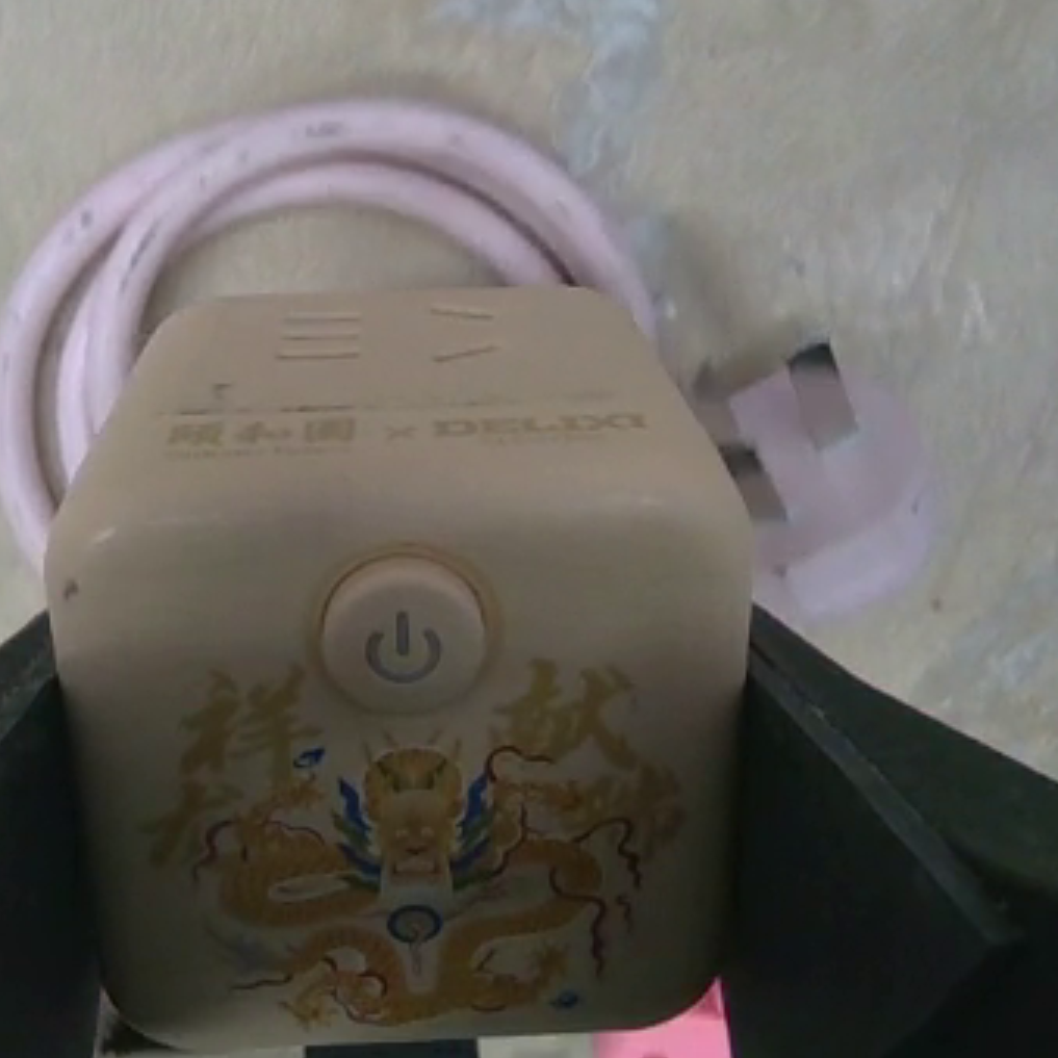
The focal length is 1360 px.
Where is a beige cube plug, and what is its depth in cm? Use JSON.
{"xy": [401, 572], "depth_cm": 10.2}
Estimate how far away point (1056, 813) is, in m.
0.09
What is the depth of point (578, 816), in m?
0.11
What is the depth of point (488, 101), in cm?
19.4
